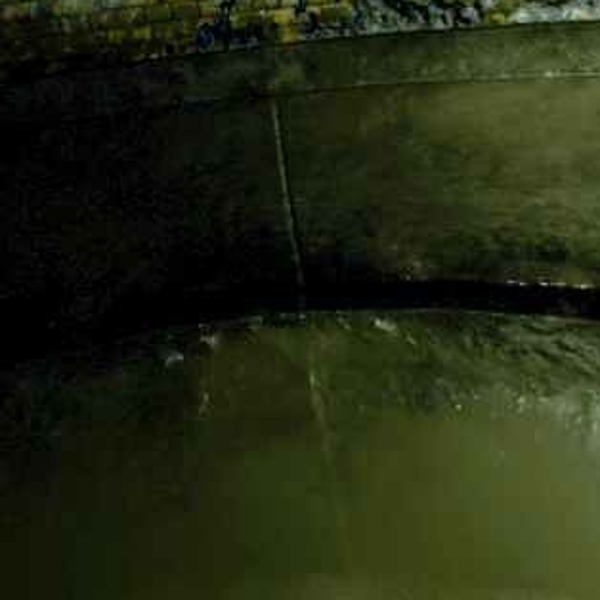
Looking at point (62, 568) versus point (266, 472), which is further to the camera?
point (266, 472)

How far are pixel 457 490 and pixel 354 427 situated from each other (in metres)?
0.29

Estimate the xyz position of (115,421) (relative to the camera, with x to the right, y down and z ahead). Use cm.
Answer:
(-53, 34, 174)

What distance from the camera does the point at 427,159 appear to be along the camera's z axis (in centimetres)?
277

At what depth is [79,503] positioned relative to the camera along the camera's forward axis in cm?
150

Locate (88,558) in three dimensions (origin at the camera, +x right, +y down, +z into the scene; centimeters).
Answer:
(-47, 55, 138)

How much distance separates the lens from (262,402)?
5.90ft

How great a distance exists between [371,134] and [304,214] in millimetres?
668

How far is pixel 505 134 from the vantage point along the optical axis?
2.81 meters

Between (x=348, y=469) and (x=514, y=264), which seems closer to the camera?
(x=348, y=469)

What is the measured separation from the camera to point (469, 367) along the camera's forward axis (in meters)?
1.91

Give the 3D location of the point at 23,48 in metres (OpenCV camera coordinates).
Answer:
(-1.40, -1.27, 2.80)

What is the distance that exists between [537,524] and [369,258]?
1.02m

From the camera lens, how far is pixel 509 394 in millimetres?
1809

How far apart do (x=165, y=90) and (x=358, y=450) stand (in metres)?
2.21

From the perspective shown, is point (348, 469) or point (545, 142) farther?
point (545, 142)

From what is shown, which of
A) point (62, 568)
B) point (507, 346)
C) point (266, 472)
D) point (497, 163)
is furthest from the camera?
point (497, 163)

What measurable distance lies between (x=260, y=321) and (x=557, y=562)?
1087 mm

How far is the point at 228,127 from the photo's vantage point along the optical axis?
296 centimetres

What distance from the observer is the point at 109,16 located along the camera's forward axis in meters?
2.88

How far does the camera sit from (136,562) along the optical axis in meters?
1.37

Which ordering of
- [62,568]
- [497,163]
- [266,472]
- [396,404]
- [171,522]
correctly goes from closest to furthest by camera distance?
[62,568]
[171,522]
[266,472]
[396,404]
[497,163]

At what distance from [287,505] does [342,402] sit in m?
0.38
